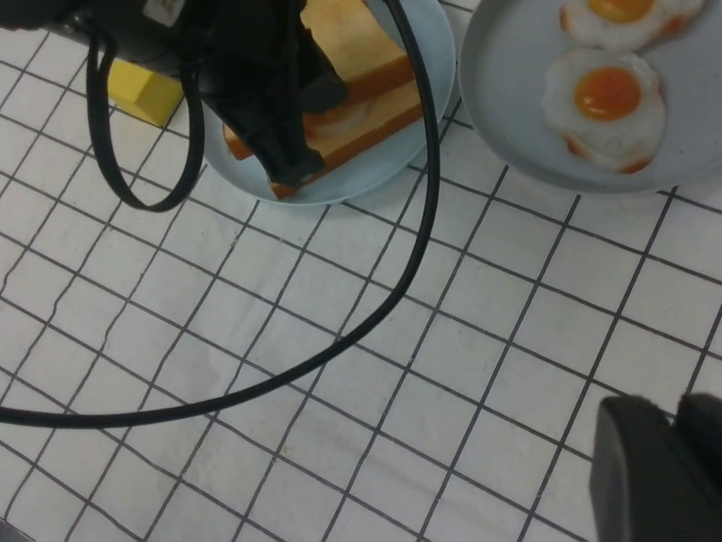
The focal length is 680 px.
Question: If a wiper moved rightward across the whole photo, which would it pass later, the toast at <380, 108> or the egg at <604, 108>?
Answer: the egg

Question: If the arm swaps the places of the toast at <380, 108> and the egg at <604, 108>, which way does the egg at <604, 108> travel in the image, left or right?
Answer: left

